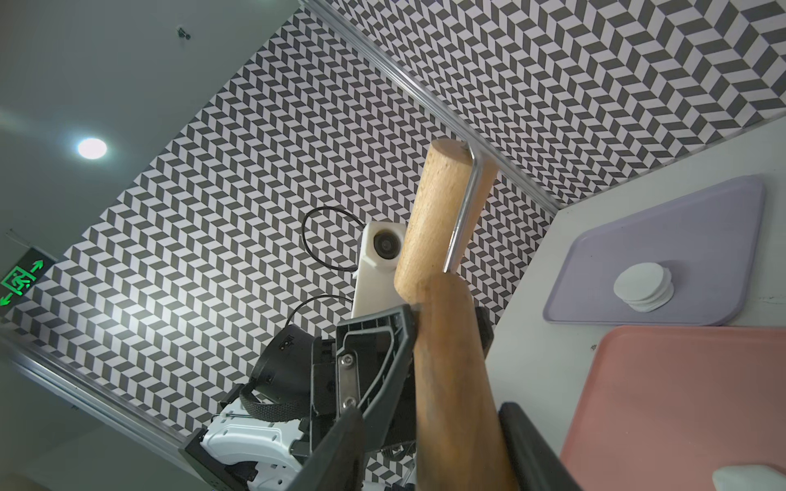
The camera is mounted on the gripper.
Q: Approach-axis distance from fingertips to the dumpling wrappers, please. (in m)
A: About 0.259 m
Q: Does the dumpling wrappers appear on the left or right relative to the tool tip?
A: Right
Q: how do i move the hand so it points straight at the rolling pin handle, left/right and up/down
(in m)
A: Right by 0.009 m; up by 0.015 m
